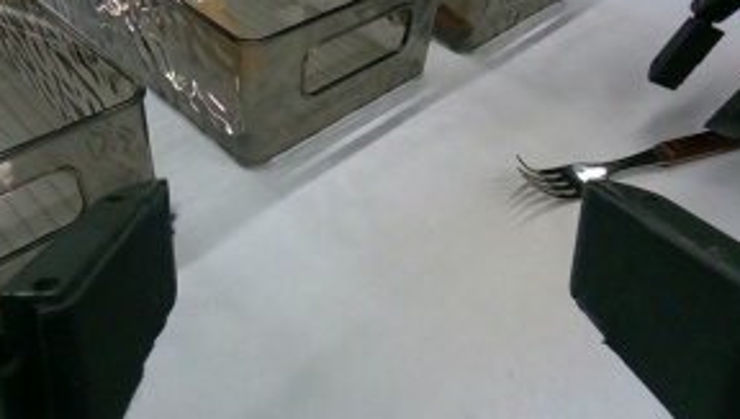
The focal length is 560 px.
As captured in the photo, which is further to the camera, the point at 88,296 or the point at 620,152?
the point at 620,152

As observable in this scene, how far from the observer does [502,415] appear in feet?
0.71

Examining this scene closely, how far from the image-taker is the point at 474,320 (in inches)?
9.58

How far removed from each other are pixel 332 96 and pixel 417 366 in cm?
14.9

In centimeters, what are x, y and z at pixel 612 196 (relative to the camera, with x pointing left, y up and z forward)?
(-3.8, 0.2, 8.9)

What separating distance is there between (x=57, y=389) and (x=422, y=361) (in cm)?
17.6

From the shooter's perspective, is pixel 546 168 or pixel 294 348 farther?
pixel 546 168

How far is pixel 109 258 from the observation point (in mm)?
72

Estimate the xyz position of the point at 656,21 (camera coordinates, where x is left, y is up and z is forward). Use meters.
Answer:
(-0.233, 0.154, 0.461)

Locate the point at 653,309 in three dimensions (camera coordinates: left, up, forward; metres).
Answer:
(-0.040, -0.014, 0.082)

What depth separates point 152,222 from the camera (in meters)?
0.09

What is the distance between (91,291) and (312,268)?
185 mm

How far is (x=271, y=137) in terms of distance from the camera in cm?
28.3

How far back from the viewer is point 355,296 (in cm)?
24.4

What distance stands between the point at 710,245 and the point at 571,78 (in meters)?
0.34

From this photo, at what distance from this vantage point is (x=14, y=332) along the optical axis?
0.210 feet

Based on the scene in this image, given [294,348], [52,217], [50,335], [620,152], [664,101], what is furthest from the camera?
[664,101]

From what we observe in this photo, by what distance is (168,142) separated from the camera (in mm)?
295

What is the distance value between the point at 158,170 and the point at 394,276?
0.13 meters

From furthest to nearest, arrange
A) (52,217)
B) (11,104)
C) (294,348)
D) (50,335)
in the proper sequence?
(11,104), (52,217), (294,348), (50,335)

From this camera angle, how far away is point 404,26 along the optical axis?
318mm

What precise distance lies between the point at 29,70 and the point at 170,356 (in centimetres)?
19.5

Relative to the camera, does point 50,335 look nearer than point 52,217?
Yes
